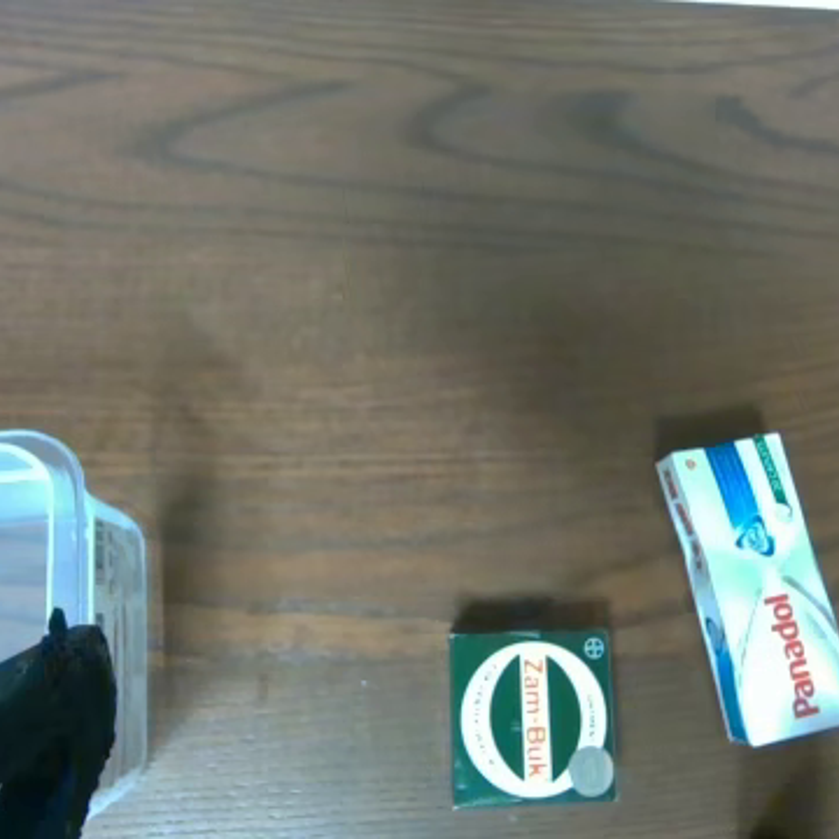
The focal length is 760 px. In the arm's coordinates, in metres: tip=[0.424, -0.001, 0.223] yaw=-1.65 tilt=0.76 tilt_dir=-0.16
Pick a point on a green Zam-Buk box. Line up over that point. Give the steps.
Green Zam-Buk box: at (530, 677)
Going straight down, the gripper lands at: (444, 679)
Error right in the image ~ 0.032 m
Error up in the image ~ 0.002 m
Image right, in the arm's axes = (cos(yaw), sin(yaw)) = (cos(-1.65), sin(-1.65)) = (-0.079, -0.997)
Image up, in the arm's axes = (-sin(yaw), cos(yaw)) = (0.997, -0.079)
Move = error right * image right + error up * image up = 0.032 * (-0.079, -0.997) + 0.002 * (0.997, -0.079) = (-0.001, -0.032) m
New position = tip + move = (0.424, -0.001) + (-0.001, -0.032) = (0.423, -0.033) m
Distance to move = sqrt((-0.001)**2 + (-0.032)**2) = 0.032 m
Lined up before the move (within 0.02 m)? 0.032 >= 0.02, so no
